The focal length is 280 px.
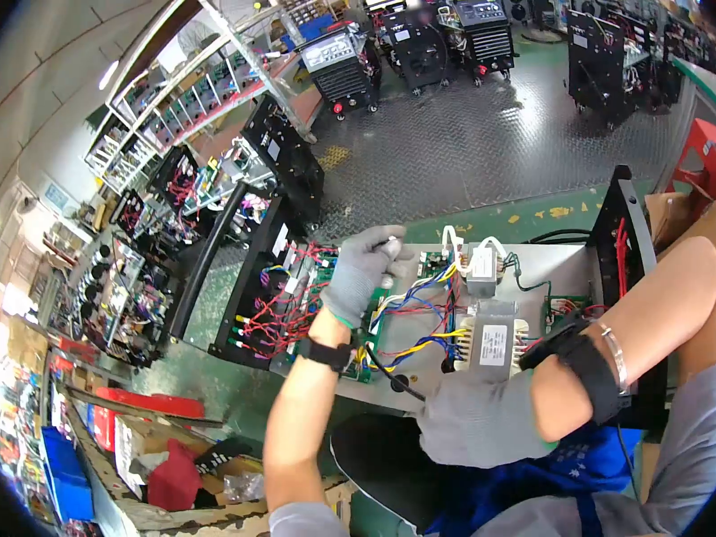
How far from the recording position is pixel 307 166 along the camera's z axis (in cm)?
111.4

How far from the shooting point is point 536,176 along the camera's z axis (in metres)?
0.915

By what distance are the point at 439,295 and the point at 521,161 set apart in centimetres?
93.2

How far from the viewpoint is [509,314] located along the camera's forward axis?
30.6cm

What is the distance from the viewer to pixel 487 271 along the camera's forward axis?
15.19 inches

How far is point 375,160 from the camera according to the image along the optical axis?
1.352 meters

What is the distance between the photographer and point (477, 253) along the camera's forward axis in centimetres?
40.1

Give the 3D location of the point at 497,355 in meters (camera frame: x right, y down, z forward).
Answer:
(0.165, 0.105, 0.288)

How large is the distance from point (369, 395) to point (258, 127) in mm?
879

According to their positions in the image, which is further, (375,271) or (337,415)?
(337,415)

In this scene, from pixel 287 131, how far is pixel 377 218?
0.522 meters

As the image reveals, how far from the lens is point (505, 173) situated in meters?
0.981

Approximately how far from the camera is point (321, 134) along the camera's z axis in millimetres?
1673

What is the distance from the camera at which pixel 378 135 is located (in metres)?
1.429

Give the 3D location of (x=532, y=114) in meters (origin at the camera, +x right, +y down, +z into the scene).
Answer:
(0.943, -0.819, 1.093)

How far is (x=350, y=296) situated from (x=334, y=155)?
4.528ft

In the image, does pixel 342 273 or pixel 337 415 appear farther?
pixel 337 415

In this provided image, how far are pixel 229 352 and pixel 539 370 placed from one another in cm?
41.6

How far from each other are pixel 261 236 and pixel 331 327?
0.219 m

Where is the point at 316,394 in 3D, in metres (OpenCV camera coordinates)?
(-0.047, 0.142, 0.285)
